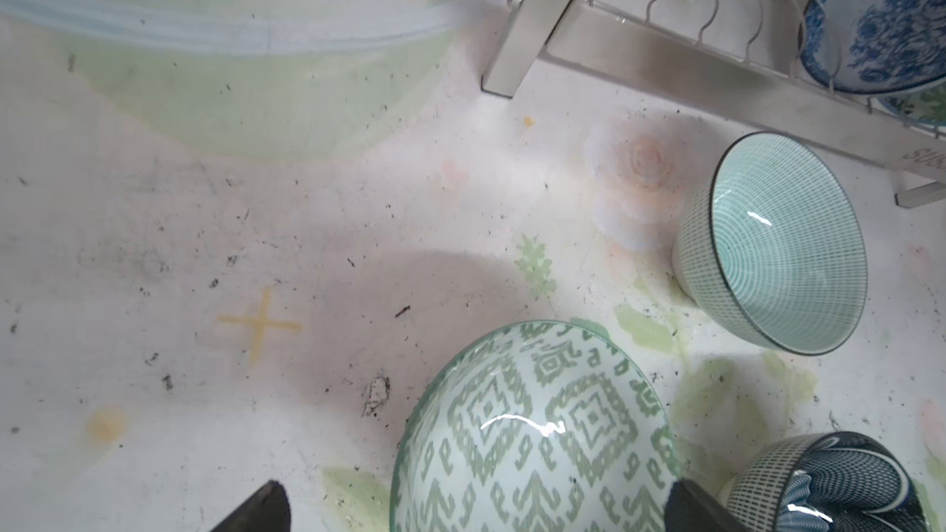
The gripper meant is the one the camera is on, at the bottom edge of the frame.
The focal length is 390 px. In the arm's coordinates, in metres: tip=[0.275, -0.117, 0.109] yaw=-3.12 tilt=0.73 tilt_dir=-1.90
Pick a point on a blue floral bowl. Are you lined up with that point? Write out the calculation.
Blue floral bowl: pixel (918, 13)
Where the gripper would land if it went straight down: (425, 455)
Offset right in the picture ≈ 0.330 m
Offset up in the picture ≈ 0.254 m
Picture right, in the arm's axes = (cos(yaw), sin(yaw)) = (cos(-3.12), sin(-3.12)) = (-1.000, -0.022)
Picture up, in the arm's axes = (-sin(yaw), cos(yaw)) = (0.022, -1.000)
Move = offset right * picture right + offset up * picture up = 0.330 * (-1.000, -0.022) + 0.254 * (0.022, -1.000) = (-0.324, -0.261) m
Goal = tip + move = (0.275, -0.117) + (-0.324, -0.261) = (-0.049, -0.378) m
Length of the move = sqrt((-0.324)^2 + (-0.261)^2) = 0.416 m
Lined up (within 0.02 m)? 0.416 >= 0.02, so no
